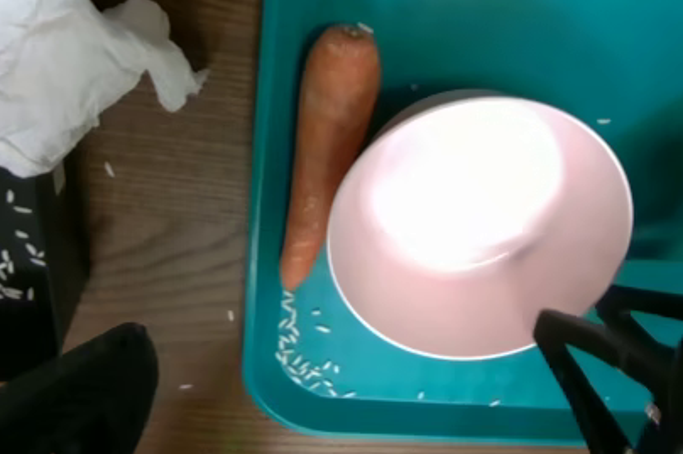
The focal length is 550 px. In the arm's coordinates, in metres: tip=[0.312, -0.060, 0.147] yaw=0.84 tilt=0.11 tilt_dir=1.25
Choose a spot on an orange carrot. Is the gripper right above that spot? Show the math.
Orange carrot: pixel (340, 80)
Spot straight below the gripper: (379, 107)
Gap right in the picture ~ -0.015 m
Gap up in the picture ~ 0.015 m
Picture right, in the arm's axes = (cos(yaw), sin(yaw)) = (cos(0.84), sin(0.84)) = (0.667, 0.745)
Picture up, in the arm's axes = (-sin(yaw), cos(yaw)) = (-0.745, 0.667)
Move = gap right * picture right + gap up * picture up = -0.015 * (0.667, 0.745) + 0.015 * (-0.745, 0.667) = (-0.021, -0.001) m
New position = tip + move = (0.312, -0.060) + (-0.021, -0.001) = (0.291, -0.061) m
Length of the move = sqrt((-0.021)**2 + (-0.001)**2) = 0.021 m
Lined up (within 0.02 m)? 0.021 >= 0.02, so no
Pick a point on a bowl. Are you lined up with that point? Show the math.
Bowl: pixel (479, 220)
Spot straight below the gripper: (379, 107)
Gap right in the picture ~ 0.046 m
Gap up in the picture ~ -0.060 m
Picture right, in the arm's axes = (cos(yaw), sin(yaw)) = (cos(0.84), sin(0.84)) = (0.667, 0.745)
Picture up, in the arm's axes = (-sin(yaw), cos(yaw)) = (-0.745, 0.667)
Move = gap right * picture right + gap up * picture up = 0.046 * (0.667, 0.745) + (-0.060) * (-0.745, 0.667) = (0.075, -0.006) m
New position = tip + move = (0.312, -0.060) + (0.075, -0.006) = (0.387, -0.066) m
Length of the move = sqrt(0.075**2 + (-0.006)**2) = 0.075 m
Lined up (within 0.02 m)? 0.075 >= 0.02, so no
